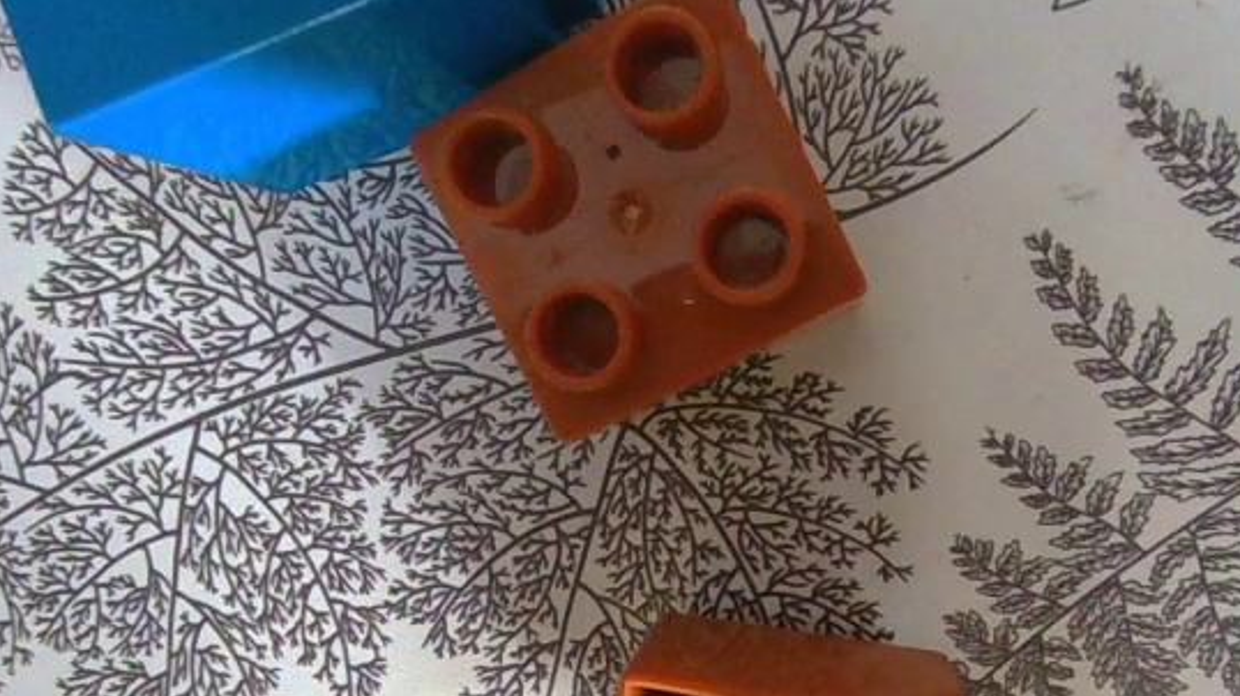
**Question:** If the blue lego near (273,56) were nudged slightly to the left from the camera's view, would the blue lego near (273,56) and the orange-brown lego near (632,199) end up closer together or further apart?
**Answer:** further apart

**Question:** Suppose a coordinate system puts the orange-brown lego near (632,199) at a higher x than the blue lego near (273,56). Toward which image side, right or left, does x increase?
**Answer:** right

